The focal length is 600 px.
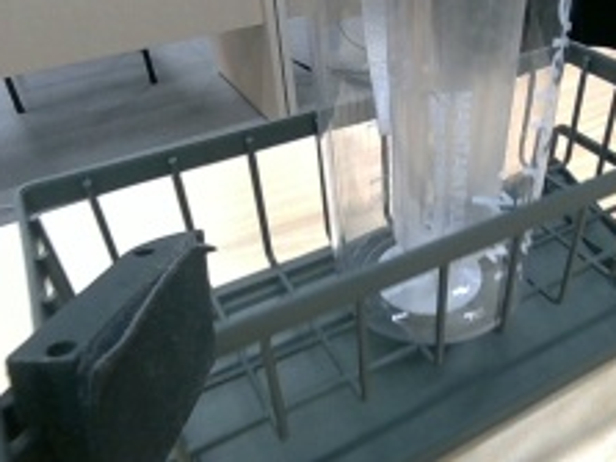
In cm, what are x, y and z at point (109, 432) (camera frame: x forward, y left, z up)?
(7.2, 2.2, -2.3)

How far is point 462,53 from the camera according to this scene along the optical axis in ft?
0.48

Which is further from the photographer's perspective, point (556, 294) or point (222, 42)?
point (222, 42)

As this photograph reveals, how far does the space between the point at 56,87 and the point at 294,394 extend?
213.9cm

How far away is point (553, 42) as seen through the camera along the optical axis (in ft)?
0.50

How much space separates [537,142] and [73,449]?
140mm

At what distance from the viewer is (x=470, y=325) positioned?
20.4cm

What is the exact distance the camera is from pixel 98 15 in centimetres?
141.0

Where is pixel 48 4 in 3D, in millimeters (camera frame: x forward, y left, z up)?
(1358, 546, 485)

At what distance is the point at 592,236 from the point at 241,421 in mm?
174

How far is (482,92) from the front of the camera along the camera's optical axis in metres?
0.15

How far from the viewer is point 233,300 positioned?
0.26 m

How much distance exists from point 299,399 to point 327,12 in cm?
13.1

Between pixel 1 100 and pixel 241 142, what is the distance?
6.885 feet

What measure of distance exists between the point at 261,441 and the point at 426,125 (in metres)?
0.12

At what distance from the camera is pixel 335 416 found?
0.704 feet

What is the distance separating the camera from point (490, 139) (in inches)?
6.20

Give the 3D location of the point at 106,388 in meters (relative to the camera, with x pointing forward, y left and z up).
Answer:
(0.070, 0.022, -0.017)

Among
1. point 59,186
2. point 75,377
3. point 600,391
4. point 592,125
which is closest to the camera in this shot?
point 75,377

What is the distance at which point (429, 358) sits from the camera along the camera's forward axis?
22.3 centimetres

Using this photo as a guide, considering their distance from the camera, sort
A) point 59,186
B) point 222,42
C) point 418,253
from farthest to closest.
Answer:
point 222,42 > point 59,186 > point 418,253

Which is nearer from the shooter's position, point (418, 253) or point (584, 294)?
point (418, 253)

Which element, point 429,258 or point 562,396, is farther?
point 562,396
